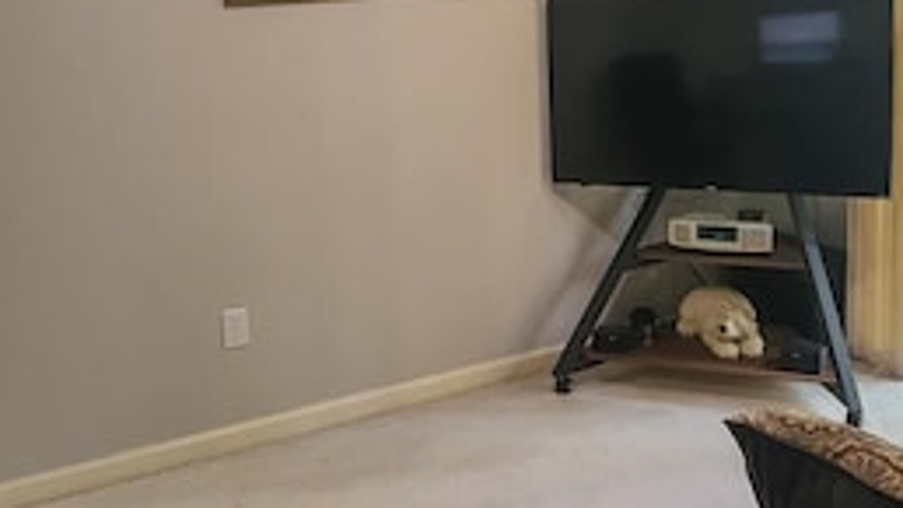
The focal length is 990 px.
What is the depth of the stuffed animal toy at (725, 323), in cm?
335.9
